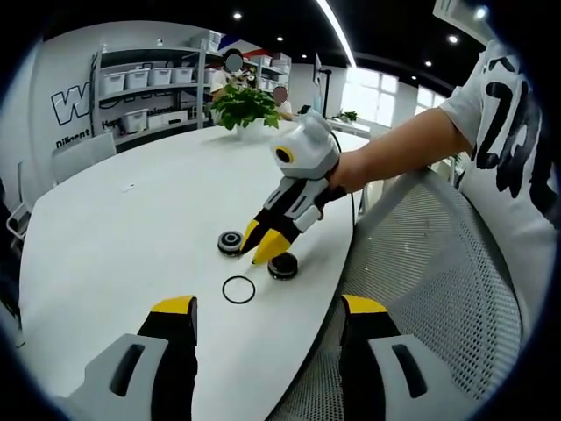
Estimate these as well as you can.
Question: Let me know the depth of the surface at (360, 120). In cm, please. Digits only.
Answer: 445.6

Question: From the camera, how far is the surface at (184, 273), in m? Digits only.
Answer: 0.235

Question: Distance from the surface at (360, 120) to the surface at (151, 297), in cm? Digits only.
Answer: 571.8

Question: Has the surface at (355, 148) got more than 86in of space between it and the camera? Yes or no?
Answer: No

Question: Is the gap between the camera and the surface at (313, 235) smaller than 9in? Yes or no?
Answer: No

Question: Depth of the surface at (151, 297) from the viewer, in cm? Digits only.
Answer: 18.9

